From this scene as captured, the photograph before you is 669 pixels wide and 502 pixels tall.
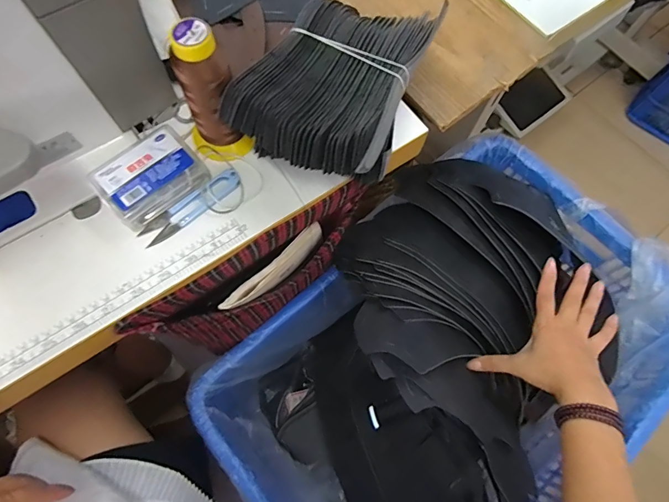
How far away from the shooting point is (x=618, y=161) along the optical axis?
4.365 feet

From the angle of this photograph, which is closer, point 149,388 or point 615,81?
point 149,388

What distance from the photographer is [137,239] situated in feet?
1.167

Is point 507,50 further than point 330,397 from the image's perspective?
No

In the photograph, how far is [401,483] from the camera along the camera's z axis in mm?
503

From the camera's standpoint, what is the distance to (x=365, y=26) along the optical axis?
349 millimetres

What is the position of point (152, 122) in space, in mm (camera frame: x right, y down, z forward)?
(-178, -126, 392)

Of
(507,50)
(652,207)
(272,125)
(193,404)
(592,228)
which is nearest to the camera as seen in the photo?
(272,125)

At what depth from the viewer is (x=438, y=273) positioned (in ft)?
1.593

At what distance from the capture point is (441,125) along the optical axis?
0.406m

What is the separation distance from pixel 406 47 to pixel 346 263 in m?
0.241

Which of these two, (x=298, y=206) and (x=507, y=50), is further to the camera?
(x=507, y=50)

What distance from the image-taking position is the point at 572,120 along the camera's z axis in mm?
1396

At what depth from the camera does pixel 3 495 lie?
0.304 metres

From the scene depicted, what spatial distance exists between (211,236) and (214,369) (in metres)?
0.208

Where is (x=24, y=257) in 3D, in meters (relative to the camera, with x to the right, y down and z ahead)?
(-0.272, 0.006, 0.350)

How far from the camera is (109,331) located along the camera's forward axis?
33.5 centimetres

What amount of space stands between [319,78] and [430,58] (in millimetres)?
149

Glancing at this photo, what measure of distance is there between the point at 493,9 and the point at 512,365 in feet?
1.275

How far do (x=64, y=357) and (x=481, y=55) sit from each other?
490mm

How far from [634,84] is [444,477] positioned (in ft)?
4.887

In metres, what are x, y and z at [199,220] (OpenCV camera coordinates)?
(-0.122, -0.028, 0.364)

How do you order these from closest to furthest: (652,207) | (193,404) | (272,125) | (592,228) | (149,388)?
(272,125)
(193,404)
(592,228)
(149,388)
(652,207)
